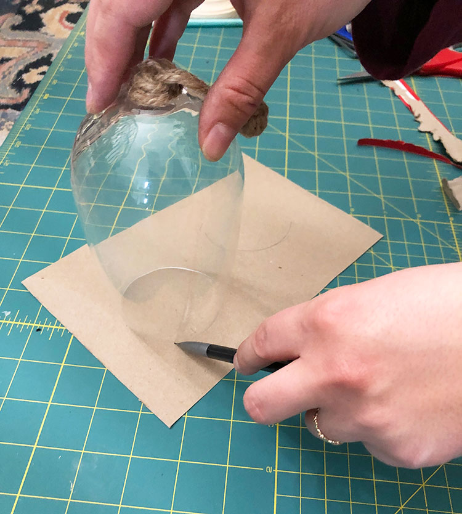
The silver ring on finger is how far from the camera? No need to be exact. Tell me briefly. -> 264 millimetres or so.
